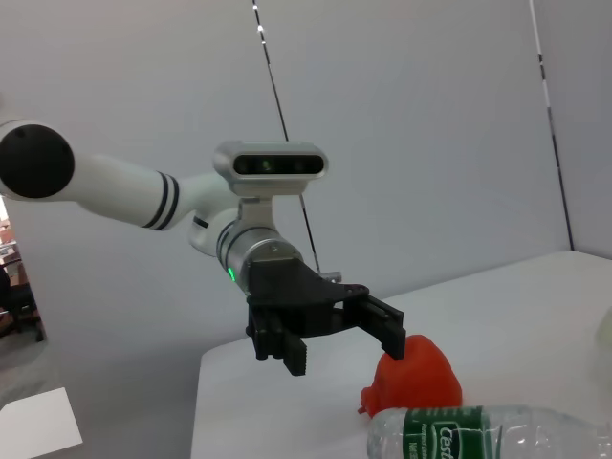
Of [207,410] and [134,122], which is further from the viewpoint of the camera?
[134,122]

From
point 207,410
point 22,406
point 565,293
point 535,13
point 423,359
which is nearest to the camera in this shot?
point 423,359

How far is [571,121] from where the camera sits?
83.6cm

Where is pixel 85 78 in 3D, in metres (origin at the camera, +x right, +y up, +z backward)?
(-0.315, 0.211, -0.811)

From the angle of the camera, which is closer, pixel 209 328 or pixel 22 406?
pixel 209 328

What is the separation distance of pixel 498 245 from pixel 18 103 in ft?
2.410

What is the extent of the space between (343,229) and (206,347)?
0.279 meters

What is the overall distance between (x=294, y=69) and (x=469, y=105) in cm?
26.8

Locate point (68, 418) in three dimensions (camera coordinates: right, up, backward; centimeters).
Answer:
(-43.7, -33.6, -104.7)

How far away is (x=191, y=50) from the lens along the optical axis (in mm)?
821

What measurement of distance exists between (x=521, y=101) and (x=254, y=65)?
0.402 m

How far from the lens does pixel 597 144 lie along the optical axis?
2.599 ft

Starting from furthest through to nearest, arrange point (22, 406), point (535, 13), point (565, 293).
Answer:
1. point (22, 406)
2. point (535, 13)
3. point (565, 293)

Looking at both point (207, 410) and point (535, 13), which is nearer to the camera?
point (207, 410)

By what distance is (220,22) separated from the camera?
0.819 metres

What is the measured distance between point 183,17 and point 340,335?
0.491 meters

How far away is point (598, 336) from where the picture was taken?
482 millimetres

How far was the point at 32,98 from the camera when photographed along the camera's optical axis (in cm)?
80.7

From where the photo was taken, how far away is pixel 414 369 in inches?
19.36

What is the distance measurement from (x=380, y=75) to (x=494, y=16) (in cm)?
18.7

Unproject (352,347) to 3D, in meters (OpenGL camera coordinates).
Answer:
(0.050, -0.147, -0.729)

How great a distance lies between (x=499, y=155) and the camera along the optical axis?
89.1 cm

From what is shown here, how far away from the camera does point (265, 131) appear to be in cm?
85.1
